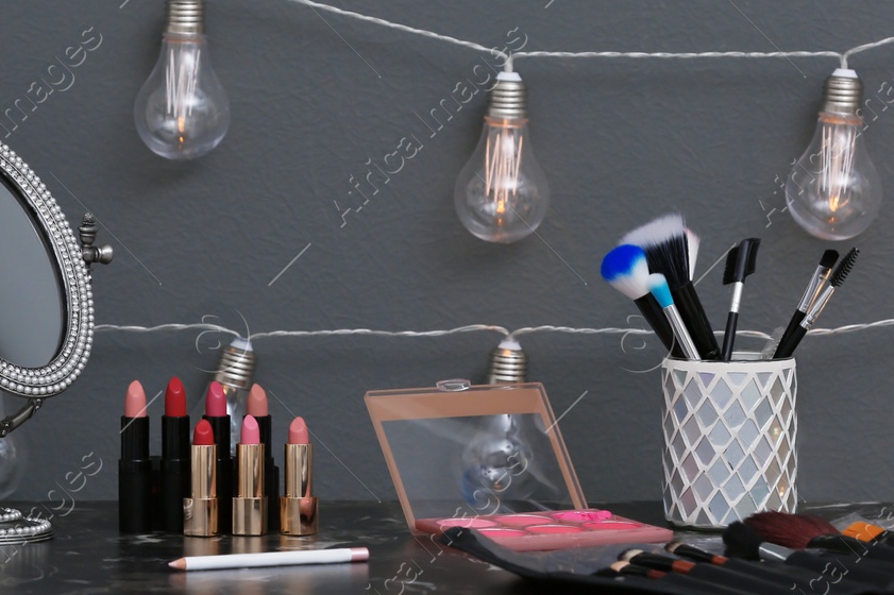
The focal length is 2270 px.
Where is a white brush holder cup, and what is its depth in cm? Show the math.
Position in the image: (729, 439)
Endpoints: (712, 527), (743, 359)
Span in pixels = sqrt((743 - 712)**2 + (527 - 359)**2) = 171 px
Real span ~ 10.2 cm
Distance = focal length * real span / span in pixels = 2270 * 10.2 / 171 = 135.4 cm
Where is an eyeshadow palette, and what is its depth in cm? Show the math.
Position in the image: (554, 527)
Endpoints: (415, 524), (673, 534)
Span in pixels = sqrt((673 - 415)**2 + (534 - 524)**2) = 258 px
Real span ~ 15.1 cm
Distance = focal length * real span / span in pixels = 2270 * 15.1 / 258 = 132.9 cm
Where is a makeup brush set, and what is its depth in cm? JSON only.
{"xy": [828, 566], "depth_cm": 118.4}
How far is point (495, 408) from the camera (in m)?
1.407
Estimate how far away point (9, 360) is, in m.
1.323
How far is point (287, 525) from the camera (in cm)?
133.8
